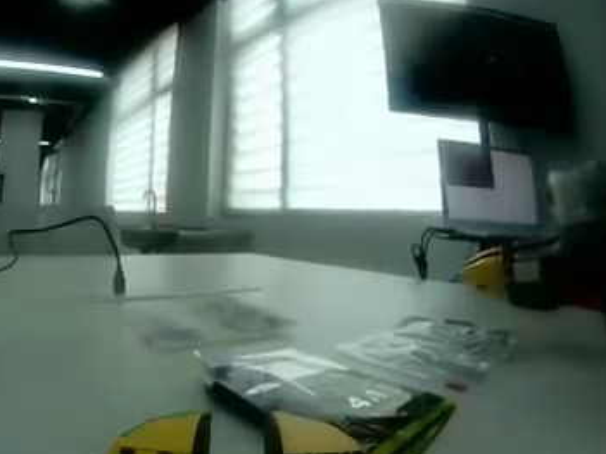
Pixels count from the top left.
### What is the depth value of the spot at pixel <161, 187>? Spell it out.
Three hundred two centimetres

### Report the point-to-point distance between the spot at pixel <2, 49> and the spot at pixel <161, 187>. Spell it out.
Two hundred thirty-eight centimetres

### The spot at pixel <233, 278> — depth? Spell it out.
Seventy-seven centimetres

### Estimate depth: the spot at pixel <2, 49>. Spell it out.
Two hundred forty-six centimetres

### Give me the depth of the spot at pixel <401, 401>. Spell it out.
Twenty-one centimetres

